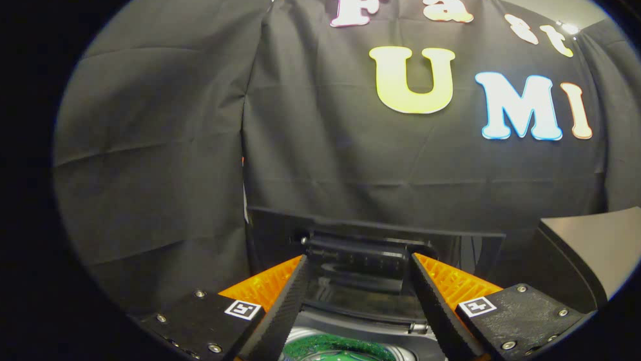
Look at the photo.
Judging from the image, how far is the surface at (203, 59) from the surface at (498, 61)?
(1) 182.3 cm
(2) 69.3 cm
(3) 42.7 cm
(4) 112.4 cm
(4)
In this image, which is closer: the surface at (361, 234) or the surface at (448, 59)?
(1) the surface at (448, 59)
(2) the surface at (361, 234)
(2)
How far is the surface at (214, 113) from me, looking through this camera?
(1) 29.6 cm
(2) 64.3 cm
(2)
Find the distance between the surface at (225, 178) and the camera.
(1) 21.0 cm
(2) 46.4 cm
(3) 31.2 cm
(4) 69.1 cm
(4)
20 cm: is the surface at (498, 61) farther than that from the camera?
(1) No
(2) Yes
(2)
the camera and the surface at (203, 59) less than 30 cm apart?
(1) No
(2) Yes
(1)
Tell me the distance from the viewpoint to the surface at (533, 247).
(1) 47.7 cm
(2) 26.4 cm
(1)
